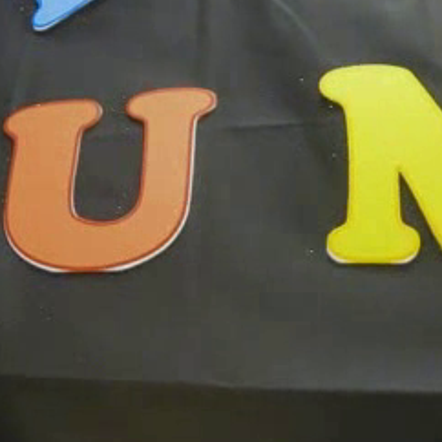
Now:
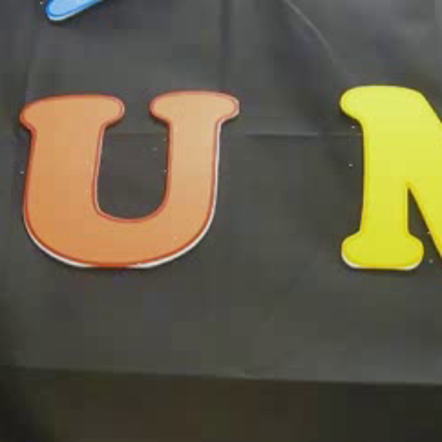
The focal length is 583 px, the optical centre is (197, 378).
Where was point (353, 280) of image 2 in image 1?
[342, 276]
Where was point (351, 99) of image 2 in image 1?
[331, 82]
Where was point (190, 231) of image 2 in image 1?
[166, 229]
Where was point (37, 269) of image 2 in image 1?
[15, 275]
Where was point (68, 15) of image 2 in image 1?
[51, 24]
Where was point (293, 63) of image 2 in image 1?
[272, 52]
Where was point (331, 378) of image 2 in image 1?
[316, 385]
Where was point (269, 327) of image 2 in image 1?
[247, 330]
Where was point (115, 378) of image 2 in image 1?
[88, 386]
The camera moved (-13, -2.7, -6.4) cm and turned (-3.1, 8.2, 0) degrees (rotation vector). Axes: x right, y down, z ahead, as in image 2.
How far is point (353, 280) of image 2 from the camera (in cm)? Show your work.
In image 1: (342, 276)
Lens distortion: too large to triangulate
Depth by eye ≈ 72.8 cm
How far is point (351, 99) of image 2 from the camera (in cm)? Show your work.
In image 1: (331, 82)
Lens distortion: too large to triangulate
Depth by eye ≈ 70.3 cm
